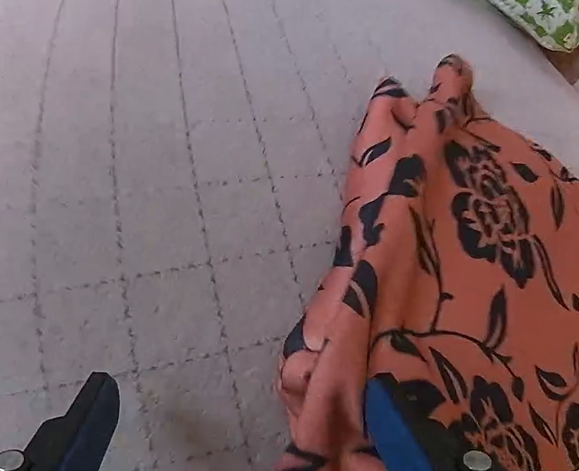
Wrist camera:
Find which of the surface at column 508, row 119 and the surface at column 396, row 448 lies farther from the camera.

surface at column 508, row 119

How far is the surface at column 330, row 88 from me, looking through this camera, in centimeters? Leave out the unit.

27.1

If I'm looking through this camera, how far away is the surface at column 149, row 139, in centimeters? Leave out the unit.

21.3

Quick one: depth of the surface at column 1, row 83, in centimeters? Leave out the unit.

20.4

Tell me the distance from the viewpoint to the surface at column 270, row 325. Answer in centimeters. Leave out the unit.

19.0

